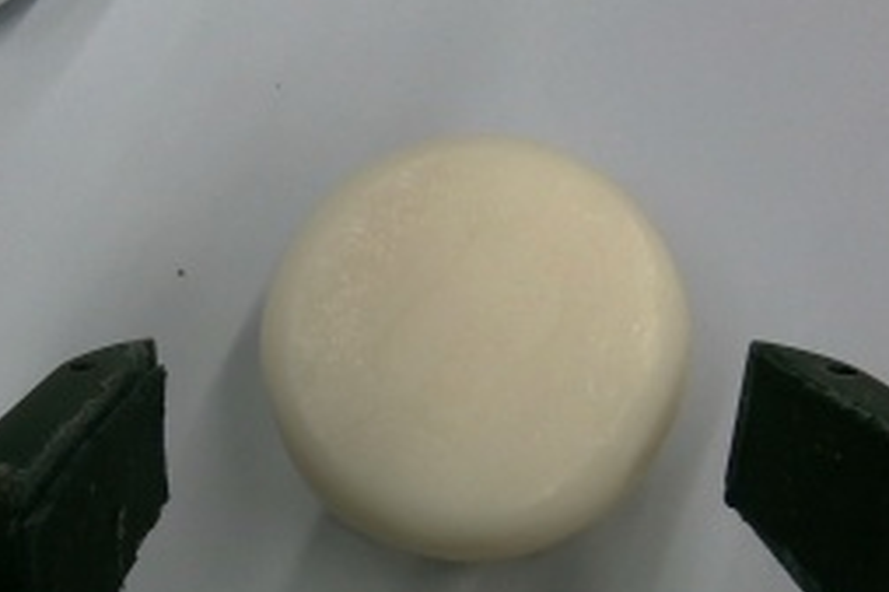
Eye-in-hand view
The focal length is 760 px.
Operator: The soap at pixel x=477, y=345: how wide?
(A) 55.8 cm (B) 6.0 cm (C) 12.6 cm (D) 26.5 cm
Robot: (B)
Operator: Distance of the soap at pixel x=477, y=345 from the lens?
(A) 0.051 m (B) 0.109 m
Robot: (B)
